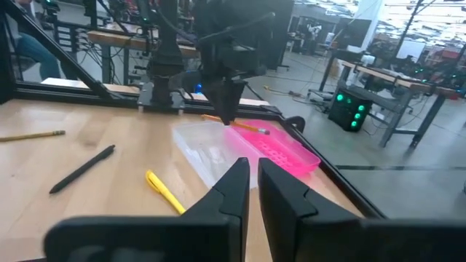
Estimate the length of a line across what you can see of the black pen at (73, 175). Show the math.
Physical size ≈ 13.5 cm
Opposite edges: (49, 193), (114, 147)
Size in the image = √((114 − 49)² + (193 − 147)²) = 80 px
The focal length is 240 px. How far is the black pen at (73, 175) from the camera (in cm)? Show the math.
Distance from the camera = focal length × physical size ÷ size in the image = 240 × 13.5 ÷ 80 = 40.5 cm
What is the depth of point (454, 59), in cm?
297.2
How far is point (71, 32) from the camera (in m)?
1.62
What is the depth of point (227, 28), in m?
0.36
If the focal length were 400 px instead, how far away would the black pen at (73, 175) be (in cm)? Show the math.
Distance from the camera = focal length × physical size ÷ size in the image = 400 × 13.5 ÷ 80 = 67.5 cm
